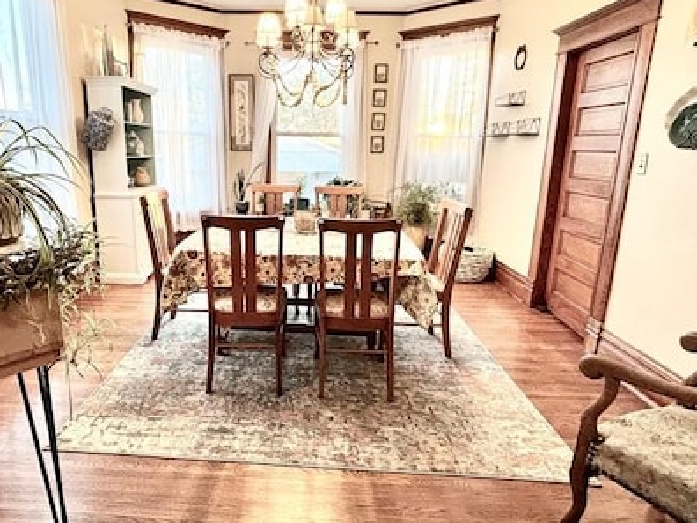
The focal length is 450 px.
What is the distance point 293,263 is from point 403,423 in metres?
0.96

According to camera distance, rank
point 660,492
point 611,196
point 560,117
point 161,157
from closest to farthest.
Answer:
point 660,492
point 611,196
point 560,117
point 161,157

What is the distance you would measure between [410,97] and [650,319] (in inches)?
129

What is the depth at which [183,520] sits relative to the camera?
1.56m

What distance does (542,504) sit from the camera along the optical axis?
72.1 inches

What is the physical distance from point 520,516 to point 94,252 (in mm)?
1708

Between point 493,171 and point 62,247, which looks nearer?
point 62,247

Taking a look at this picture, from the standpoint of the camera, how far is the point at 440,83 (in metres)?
4.91

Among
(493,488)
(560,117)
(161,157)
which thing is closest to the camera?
(493,488)

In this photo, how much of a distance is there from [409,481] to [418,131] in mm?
3980

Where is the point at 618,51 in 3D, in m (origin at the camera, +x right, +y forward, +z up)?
(1.65, 3.04, 1.31)

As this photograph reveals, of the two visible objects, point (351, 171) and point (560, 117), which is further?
point (351, 171)

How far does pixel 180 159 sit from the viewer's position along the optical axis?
185 inches

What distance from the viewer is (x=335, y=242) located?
268cm

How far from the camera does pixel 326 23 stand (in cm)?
264

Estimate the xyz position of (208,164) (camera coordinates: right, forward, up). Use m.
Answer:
(-1.61, 4.93, 1.10)

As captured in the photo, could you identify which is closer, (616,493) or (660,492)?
(660,492)

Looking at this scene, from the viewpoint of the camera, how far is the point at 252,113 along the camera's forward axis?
16.7 feet

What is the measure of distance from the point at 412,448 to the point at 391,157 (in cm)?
383

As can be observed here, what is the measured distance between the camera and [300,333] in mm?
3162

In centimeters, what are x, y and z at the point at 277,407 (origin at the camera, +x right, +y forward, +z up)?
(-38, 228, -73)

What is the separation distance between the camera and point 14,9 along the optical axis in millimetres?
2575

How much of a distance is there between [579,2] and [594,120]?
0.81 metres
